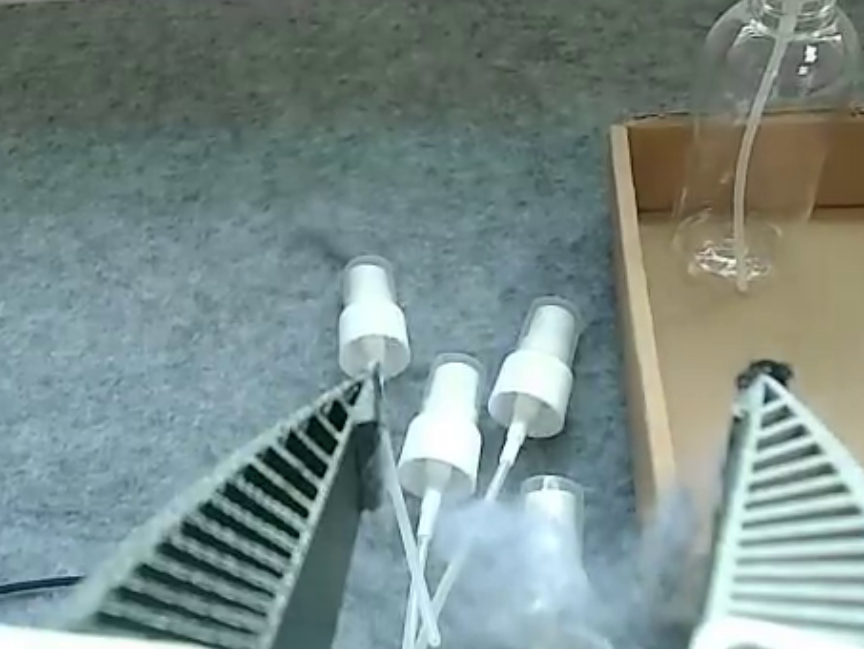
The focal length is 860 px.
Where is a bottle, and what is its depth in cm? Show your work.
Position in the image: (781, 52)
Edges: (714, 24), (859, 64)
Size in pixels = √((859 - 714)² + (64 - 24)²) = 150 px
True size ≈ 3.9 cm
Depth = focal length × true size / size in pixels = 860 × 3.9 / 150 = 22.4 cm
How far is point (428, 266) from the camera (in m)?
0.31
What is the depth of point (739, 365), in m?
0.27
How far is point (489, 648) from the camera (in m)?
0.22
